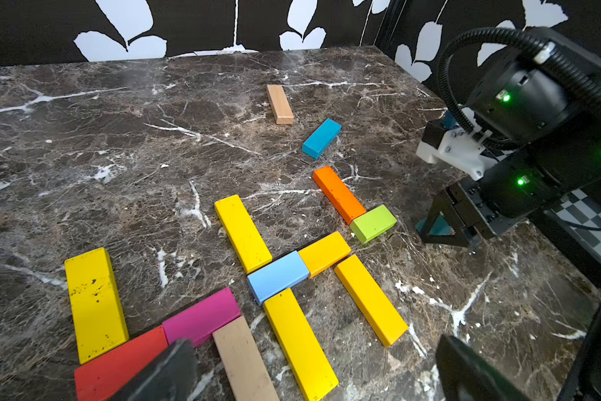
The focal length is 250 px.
<question>Calculate the tool-frame translation, excluding approach, that aligns the gripper with the red block at (115, 366).</question>
<answer>left: 150 mm, down: 102 mm</answer>
<question>How far is the red block at (115, 366) beyond where the jaws currently end, along the gripper axis?</question>
<answer>approximately 57 mm</answer>
